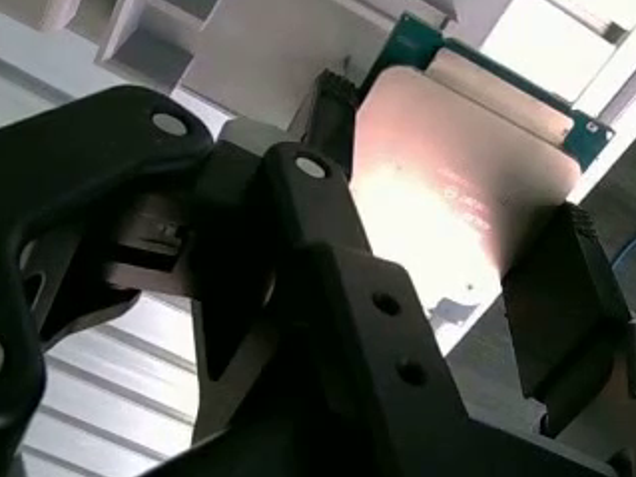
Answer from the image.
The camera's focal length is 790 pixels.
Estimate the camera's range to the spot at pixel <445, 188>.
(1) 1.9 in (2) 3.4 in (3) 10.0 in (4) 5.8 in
4
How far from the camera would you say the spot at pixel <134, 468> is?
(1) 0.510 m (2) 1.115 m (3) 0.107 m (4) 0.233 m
1
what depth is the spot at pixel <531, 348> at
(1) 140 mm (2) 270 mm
1
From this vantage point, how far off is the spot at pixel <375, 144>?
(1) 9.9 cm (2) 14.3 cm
2
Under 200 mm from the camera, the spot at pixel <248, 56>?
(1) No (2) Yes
1
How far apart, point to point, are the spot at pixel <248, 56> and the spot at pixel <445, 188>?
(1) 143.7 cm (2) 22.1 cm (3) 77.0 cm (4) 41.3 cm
2
